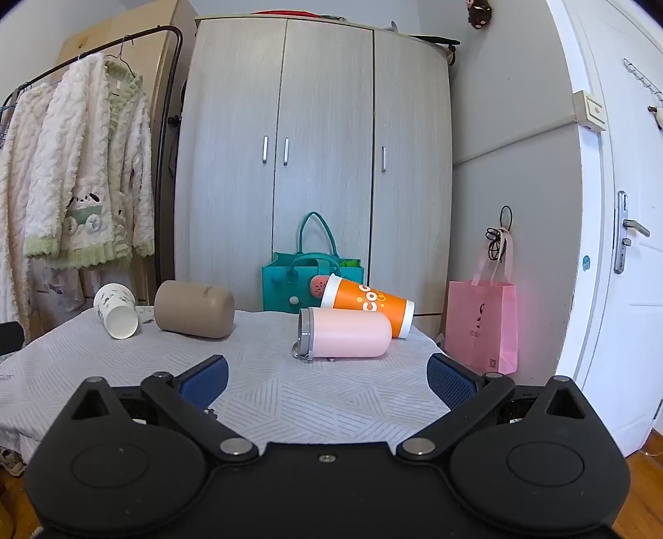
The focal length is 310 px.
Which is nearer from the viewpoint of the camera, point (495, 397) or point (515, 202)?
point (495, 397)

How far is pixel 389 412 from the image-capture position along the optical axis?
0.873ft

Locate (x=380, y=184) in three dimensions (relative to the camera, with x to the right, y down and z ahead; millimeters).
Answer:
(203, -384, 1085)

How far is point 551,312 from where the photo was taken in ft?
2.100

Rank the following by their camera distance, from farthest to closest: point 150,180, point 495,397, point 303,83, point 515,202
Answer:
point 303,83
point 150,180
point 515,202
point 495,397

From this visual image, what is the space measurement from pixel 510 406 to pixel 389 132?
3.853 feet

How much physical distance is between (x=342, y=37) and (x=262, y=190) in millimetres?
727

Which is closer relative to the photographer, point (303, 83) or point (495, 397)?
point (495, 397)

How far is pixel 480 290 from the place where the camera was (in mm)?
891

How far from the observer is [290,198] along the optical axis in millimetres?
1035

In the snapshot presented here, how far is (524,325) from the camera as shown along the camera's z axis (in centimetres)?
74.3

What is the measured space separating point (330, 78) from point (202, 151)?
1.783 ft

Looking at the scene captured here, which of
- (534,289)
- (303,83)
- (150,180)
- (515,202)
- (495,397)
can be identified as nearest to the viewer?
(495,397)

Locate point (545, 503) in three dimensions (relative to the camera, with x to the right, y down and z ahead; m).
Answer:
(0.037, 0.036, 0.032)

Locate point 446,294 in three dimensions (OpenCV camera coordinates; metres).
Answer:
(0.509, 0.027, 1.227)

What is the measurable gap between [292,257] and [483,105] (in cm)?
91.5

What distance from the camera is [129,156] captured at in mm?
784

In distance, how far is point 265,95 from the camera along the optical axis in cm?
93.5

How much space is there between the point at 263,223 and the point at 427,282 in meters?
0.678

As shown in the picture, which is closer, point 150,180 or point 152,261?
point 150,180

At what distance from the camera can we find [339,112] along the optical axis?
100.0 cm

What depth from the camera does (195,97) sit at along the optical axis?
2.896 feet

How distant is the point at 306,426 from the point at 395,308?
0.827 feet
